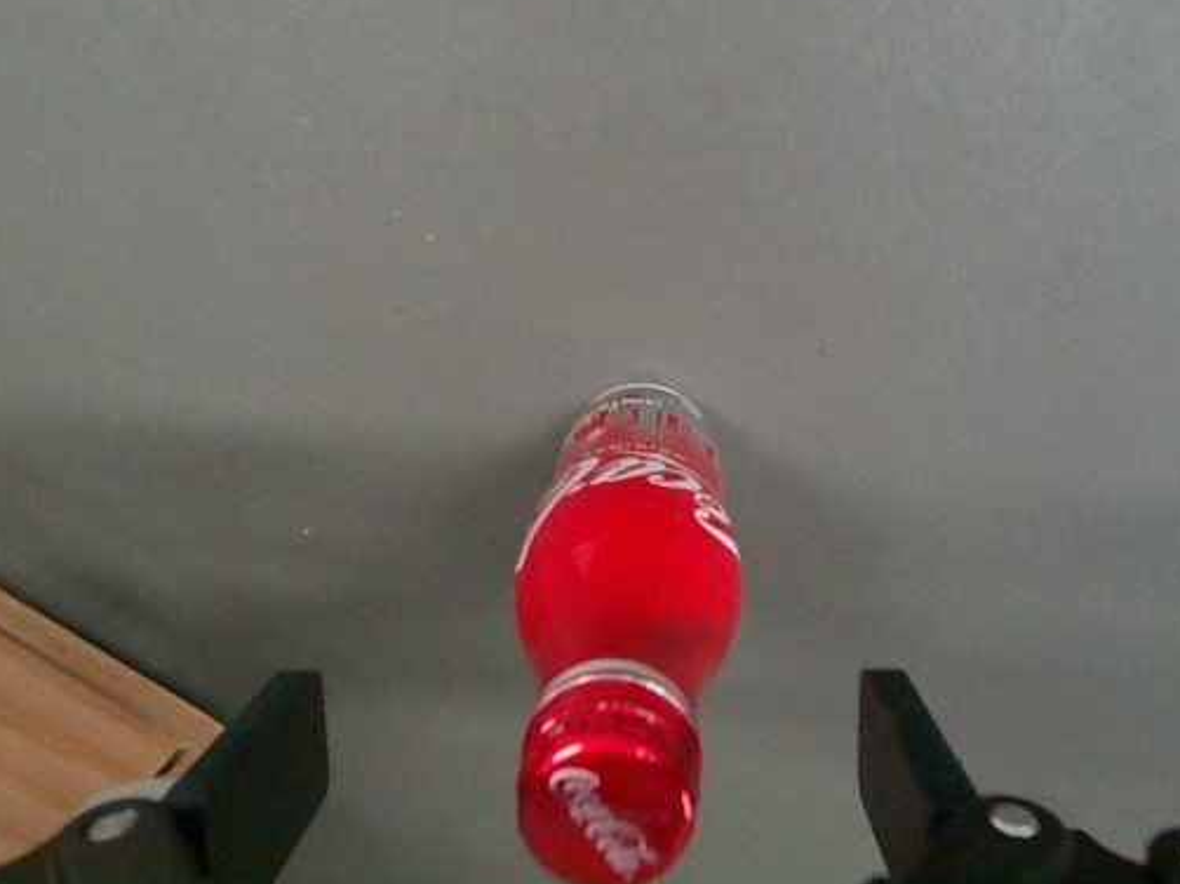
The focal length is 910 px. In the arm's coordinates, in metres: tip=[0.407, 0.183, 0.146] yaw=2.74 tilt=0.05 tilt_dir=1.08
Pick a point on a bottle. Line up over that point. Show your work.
Bottle: pixel (628, 588)
Spot straight below the gripper: (581, 688)
Offset right in the image ≈ 0.008 m
Offset up in the image ≈ 0.010 m
Image right, in the arm's axes = (cos(yaw), sin(yaw)) = (cos(2.74), sin(2.74)) = (-0.920, 0.391)
Image up, in the arm's axes = (-sin(yaw), cos(yaw)) = (-0.391, -0.920)
Move = offset right × image right + offset up × image up = 0.008 × (-0.920, 0.391) + 0.010 × (-0.391, -0.920) = (-0.011, -0.006) m
Goal = tip + move = (0.407, 0.183) + (-0.011, -0.006) = (0.396, 0.177) m
Length of the move = √((-0.011)² + (-0.006)²) = 0.013 m
Already lined up (within 0.02 m)? 0.013 < 0.02, so yes
